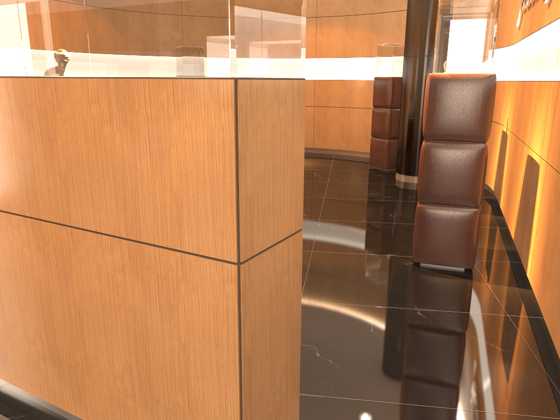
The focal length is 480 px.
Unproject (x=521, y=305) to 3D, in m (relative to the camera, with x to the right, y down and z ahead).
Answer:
(1.61, 0.64, 3.24)

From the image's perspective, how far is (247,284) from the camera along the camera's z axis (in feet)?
4.72

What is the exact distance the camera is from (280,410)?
1762 millimetres

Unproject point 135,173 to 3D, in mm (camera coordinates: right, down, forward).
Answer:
(-450, -115, 1510)

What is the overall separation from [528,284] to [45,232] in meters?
3.27

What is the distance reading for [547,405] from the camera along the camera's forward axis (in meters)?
2.24

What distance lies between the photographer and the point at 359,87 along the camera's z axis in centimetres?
914

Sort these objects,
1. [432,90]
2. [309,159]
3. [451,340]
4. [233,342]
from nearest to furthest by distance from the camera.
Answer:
[233,342], [451,340], [432,90], [309,159]

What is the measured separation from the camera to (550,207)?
116 inches

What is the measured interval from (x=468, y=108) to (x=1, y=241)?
3026 millimetres

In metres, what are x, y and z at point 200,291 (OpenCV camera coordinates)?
(-0.24, 0.25, 1.49)

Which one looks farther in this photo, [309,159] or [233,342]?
[309,159]

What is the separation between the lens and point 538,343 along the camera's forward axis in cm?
277

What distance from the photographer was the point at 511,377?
8.04 ft

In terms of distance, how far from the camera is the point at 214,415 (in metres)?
1.58

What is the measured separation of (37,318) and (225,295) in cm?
99

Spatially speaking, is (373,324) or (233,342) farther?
(373,324)

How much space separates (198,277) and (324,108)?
848cm

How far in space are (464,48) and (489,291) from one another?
1.73 metres

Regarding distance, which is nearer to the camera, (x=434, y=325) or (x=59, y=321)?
(x=59, y=321)

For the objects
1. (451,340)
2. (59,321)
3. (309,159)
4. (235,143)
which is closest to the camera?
(235,143)

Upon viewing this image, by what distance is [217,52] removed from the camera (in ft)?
4.17

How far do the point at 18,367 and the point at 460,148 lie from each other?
3.08 meters
